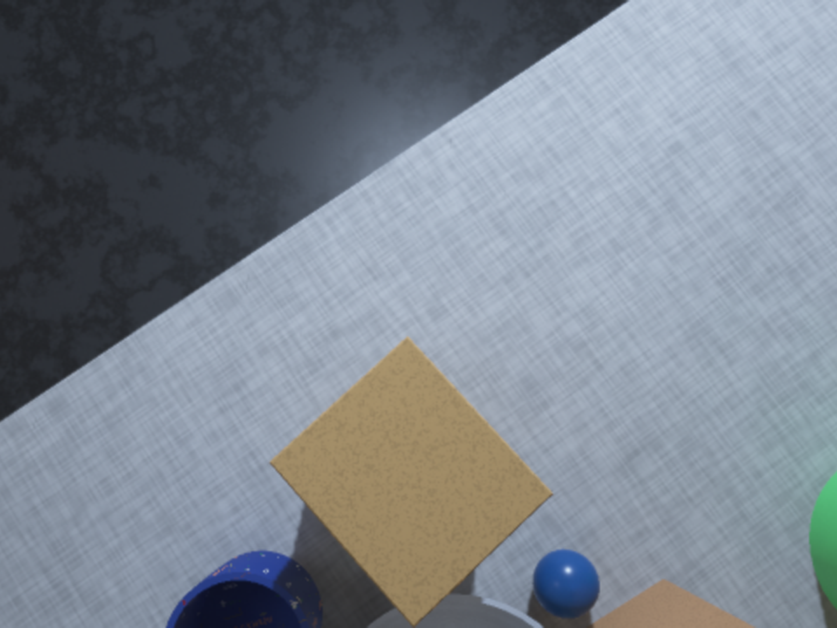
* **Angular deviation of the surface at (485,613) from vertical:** 38 deg
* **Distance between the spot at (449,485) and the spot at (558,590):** 22.3 centimeters
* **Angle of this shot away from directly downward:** 9 deg
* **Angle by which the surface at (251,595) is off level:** 0 deg
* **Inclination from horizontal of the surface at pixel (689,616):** 90 deg
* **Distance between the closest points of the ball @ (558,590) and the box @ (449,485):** 6.7 centimeters
